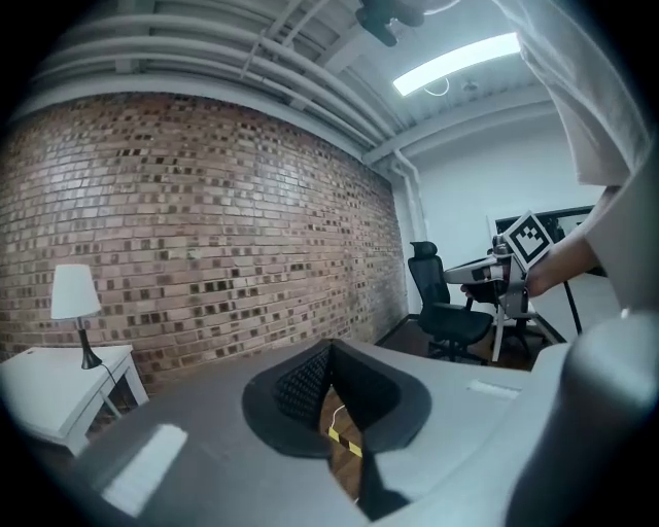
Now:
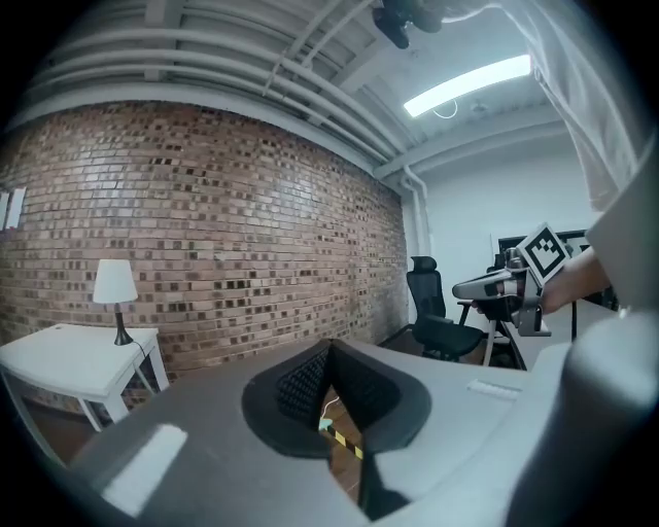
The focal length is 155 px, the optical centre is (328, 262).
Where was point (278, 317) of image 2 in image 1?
[269, 320]
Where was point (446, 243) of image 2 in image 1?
[442, 227]
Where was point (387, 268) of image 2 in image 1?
[384, 257]
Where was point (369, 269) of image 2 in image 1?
[365, 259]
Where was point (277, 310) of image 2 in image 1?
[267, 312]
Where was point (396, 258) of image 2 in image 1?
[392, 247]
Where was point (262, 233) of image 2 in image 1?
[243, 224]
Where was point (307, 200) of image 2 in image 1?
[293, 186]
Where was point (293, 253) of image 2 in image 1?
[282, 245]
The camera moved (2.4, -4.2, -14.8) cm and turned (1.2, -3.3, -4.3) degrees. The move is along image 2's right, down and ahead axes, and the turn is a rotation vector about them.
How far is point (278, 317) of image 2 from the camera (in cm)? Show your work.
Same point in image 1: (269, 320)
Lens distortion: small
Corrected for the turn = (269, 320) rotated by (-1.2, 3.3, 4.3) degrees = (274, 318)
Parallax in x = 274 − 278 = -4 px, too small to triangulate
Depth by eye ≈ 106.7 cm
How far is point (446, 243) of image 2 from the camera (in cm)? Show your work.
Same point in image 1: (442, 227)
Lens distortion: too large to triangulate
Depth by eye ≈ 191.3 cm
